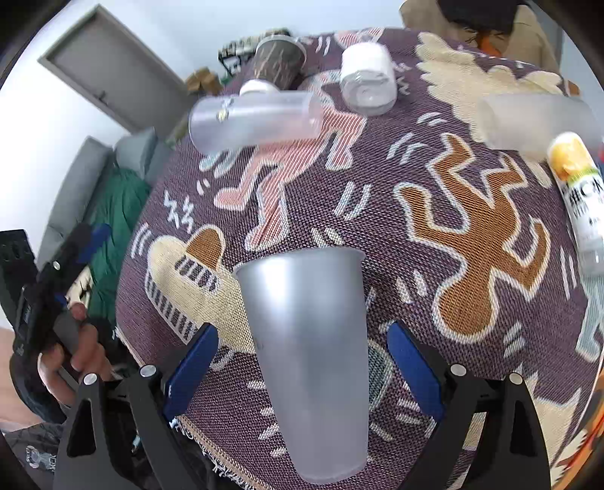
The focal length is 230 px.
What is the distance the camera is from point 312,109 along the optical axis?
210 millimetres

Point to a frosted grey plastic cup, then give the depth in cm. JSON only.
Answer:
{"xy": [308, 362], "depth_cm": 10.9}

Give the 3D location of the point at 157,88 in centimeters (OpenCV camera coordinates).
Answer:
(-156.6, -185.4, 162.1)

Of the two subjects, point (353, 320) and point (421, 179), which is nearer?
point (353, 320)

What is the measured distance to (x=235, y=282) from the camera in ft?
0.749

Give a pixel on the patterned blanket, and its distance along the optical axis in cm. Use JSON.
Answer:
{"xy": [472, 339], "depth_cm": 13.5}

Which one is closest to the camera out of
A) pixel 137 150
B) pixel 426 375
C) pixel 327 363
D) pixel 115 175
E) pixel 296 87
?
pixel 426 375

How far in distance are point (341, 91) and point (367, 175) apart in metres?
0.164

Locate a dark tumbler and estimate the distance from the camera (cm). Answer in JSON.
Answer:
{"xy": [279, 60], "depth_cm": 24.5}

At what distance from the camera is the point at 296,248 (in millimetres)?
213

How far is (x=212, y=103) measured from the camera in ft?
0.744

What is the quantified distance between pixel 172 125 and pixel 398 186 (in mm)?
2860

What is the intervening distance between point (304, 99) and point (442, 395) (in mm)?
262

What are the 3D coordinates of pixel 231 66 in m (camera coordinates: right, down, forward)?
(-0.619, -1.696, 1.453)

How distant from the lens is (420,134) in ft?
0.655

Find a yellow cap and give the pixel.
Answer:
(568,156)

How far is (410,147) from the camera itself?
0.199m

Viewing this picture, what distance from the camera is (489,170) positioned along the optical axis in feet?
0.527

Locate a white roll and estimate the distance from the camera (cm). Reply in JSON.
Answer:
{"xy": [368, 83], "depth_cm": 18.7}

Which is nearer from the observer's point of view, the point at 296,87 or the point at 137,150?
the point at 296,87

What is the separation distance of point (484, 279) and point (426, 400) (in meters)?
0.130

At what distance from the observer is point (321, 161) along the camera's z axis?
0.767 ft
